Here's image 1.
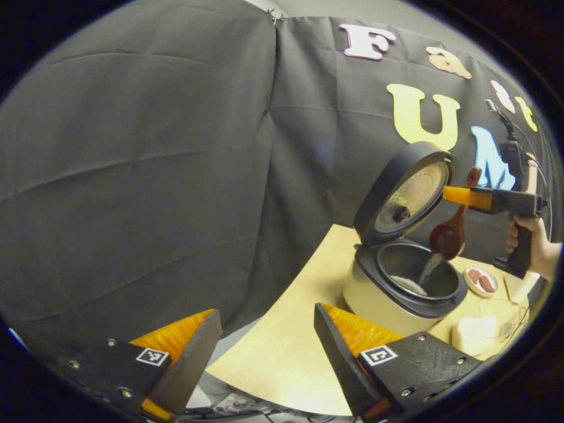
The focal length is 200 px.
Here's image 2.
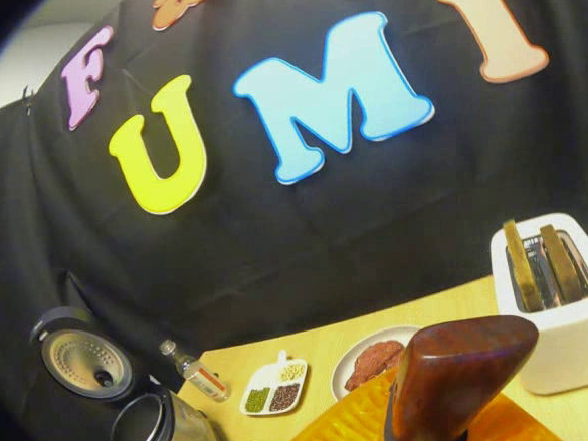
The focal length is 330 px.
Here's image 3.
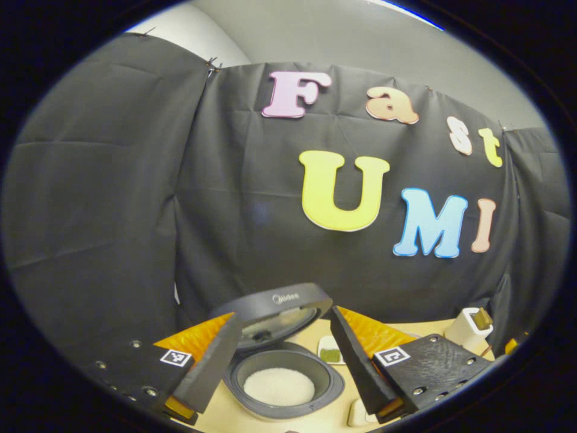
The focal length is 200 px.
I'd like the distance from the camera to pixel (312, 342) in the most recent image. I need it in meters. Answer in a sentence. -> That's 0.579 metres.
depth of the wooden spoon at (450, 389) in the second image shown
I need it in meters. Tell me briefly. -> 0.059 metres.
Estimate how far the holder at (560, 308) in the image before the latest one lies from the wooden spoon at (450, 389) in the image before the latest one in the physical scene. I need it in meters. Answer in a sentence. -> I'd say 0.243 metres.
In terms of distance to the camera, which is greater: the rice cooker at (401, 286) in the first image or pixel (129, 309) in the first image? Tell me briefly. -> Pixel (129, 309) in the first image.
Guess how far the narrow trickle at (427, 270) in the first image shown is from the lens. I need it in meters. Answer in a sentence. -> I'd say 0.404 metres.
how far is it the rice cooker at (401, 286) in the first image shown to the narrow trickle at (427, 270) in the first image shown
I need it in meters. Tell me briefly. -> Just about 0.211 metres.
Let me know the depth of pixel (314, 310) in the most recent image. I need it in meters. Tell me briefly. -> Maybe 0.347 metres.
